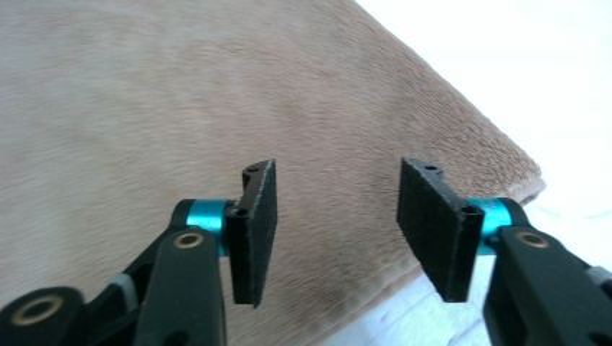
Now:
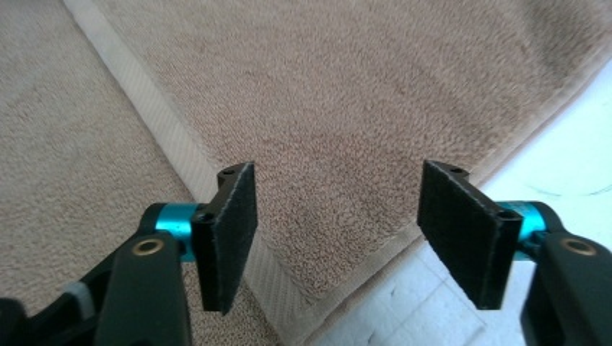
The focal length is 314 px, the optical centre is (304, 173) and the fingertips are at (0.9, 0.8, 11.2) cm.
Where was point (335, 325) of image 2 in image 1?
[343, 329]
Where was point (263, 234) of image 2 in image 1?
[279, 232]
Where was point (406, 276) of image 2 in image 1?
[404, 292]
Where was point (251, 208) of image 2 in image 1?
[274, 205]
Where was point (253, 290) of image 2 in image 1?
[274, 287]
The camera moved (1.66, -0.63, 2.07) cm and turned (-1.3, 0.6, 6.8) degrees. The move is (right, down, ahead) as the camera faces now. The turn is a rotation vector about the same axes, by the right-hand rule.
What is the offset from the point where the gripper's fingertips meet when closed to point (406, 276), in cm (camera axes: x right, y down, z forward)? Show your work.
Match in image 1: (404, 292)
Lens distortion: small
With the camera's turn undone = (404, 292) rotated by (1.3, -0.6, -6.8) degrees = (412, 271)
Parallax in x = 412 - 406 = 6 px, too small to triangulate
Depth ≈ 12.7 cm
Right of the camera = (x - centre x) × depth / focal length = (406 - 304) × 12.7 / 314 = 4.1 cm
Down from the camera = (y - centre y) × depth / focal length = (276 - 173) × 12.7 / 314 = 4.2 cm
From the fingertips = (right, down, depth) - fingertips = (4.1, 4.2, 12.7) - (0.9, 0.8, 11.2) = (3.2, 3.4, 1.5) cm
Would the fingertips close on that exact spot? no
